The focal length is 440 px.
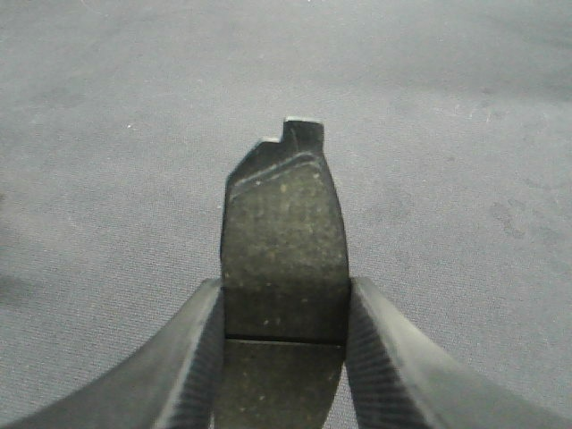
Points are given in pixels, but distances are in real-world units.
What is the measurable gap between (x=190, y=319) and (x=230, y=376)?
40mm

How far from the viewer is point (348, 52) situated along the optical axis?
654 millimetres

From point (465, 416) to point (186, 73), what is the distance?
0.62m

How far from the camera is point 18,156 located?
0.50 meters

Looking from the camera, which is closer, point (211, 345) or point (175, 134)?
point (211, 345)

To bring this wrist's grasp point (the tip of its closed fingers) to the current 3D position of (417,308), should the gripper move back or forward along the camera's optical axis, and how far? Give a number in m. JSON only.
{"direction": "forward", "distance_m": 0.240}

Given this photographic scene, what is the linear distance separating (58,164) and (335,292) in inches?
18.09

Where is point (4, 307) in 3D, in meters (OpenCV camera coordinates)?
(-0.236, 0.090, 0.369)

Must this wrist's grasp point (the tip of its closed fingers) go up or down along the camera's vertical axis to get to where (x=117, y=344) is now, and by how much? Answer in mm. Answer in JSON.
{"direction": "down", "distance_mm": 82}

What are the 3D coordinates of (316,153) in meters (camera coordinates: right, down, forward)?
(0.008, -0.013, 0.118)

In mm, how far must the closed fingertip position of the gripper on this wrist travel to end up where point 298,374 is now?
21

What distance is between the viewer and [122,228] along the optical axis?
1.393ft

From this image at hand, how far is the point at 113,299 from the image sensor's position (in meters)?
0.37

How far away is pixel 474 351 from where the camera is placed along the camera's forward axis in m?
0.34

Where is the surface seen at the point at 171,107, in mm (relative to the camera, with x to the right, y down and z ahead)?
(-146, -118, 560)

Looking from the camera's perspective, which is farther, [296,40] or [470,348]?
[296,40]

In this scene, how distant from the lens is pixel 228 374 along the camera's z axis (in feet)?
0.41

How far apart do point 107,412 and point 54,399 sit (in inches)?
12.43

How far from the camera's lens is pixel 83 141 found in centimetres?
51.6

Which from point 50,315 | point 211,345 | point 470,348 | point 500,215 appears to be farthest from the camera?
point 500,215

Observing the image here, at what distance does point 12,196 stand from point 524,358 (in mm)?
492

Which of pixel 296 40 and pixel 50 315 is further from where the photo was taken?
pixel 296 40

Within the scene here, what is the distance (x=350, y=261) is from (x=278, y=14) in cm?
51.3

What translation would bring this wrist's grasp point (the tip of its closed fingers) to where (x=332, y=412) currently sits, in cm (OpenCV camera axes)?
(3.2, 11.7, 18.6)

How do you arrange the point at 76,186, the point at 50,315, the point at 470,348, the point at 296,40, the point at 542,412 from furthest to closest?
the point at 296,40 → the point at 76,186 → the point at 50,315 → the point at 470,348 → the point at 542,412

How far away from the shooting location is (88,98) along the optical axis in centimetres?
57.7

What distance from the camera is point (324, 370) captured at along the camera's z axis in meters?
0.13
